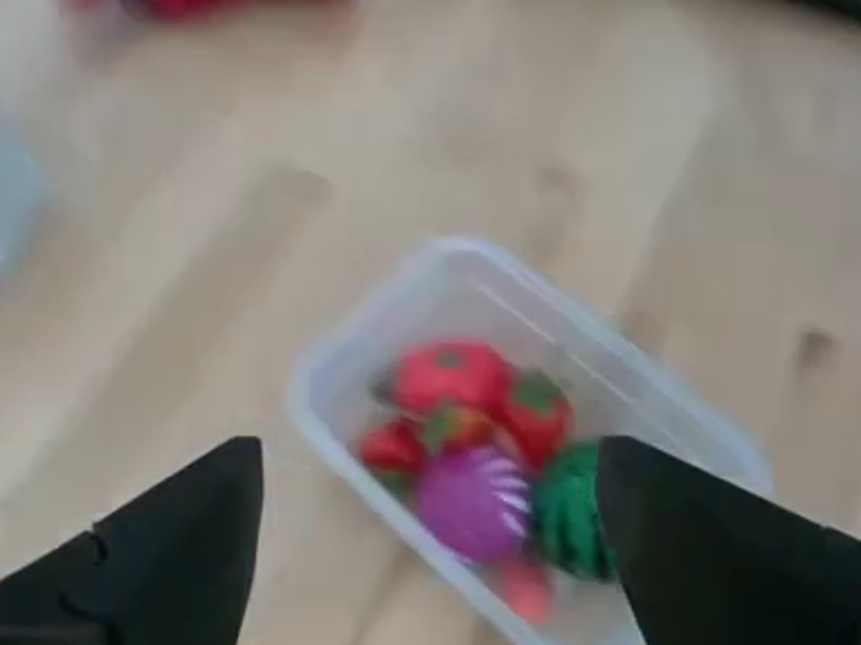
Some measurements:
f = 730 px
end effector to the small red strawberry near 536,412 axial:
0.20 m
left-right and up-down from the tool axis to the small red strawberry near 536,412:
right 0.06 m / down 0.08 m
